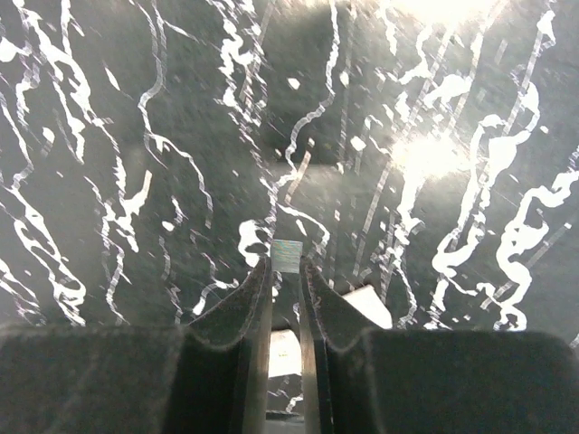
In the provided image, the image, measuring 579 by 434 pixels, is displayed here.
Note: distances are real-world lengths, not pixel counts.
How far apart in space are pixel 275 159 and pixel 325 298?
12.8 cm

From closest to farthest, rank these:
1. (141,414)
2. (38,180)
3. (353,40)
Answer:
(141,414) → (353,40) → (38,180)

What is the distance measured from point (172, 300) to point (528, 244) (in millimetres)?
253

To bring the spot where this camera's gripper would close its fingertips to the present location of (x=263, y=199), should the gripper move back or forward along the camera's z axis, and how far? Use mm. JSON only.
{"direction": "forward", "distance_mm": 76}

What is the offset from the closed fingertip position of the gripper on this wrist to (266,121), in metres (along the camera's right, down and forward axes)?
(-0.012, -0.076, 0.053)

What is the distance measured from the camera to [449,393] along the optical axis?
0.030m

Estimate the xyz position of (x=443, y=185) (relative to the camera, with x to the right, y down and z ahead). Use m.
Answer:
(0.091, -0.021, 0.210)

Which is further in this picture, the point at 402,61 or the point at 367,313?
the point at 367,313

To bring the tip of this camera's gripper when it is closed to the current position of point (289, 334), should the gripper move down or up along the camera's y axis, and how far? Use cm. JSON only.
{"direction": "down", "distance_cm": 6.8}

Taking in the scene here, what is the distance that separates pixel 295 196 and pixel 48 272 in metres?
0.206

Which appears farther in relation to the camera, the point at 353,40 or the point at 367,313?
the point at 367,313

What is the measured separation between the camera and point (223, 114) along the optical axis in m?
0.202

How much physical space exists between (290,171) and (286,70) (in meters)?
0.057

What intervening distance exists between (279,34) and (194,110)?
0.063 meters

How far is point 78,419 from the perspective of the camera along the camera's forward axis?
0.029m

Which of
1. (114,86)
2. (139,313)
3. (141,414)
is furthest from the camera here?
(139,313)

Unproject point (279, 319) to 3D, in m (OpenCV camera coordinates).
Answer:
(-0.008, 0.076, 0.274)

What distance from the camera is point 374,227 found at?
0.228 metres

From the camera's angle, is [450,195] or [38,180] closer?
[450,195]

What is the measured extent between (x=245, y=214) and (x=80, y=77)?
12.3cm

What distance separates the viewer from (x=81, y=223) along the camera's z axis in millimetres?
248

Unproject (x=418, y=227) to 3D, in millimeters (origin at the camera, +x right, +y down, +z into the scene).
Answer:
(82, 4, 225)

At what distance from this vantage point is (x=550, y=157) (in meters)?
0.196

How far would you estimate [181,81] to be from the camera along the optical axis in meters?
0.196

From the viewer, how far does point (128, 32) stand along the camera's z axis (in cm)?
18.6

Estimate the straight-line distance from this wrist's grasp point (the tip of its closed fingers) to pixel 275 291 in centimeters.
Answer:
11.6

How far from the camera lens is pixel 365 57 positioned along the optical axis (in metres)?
0.182
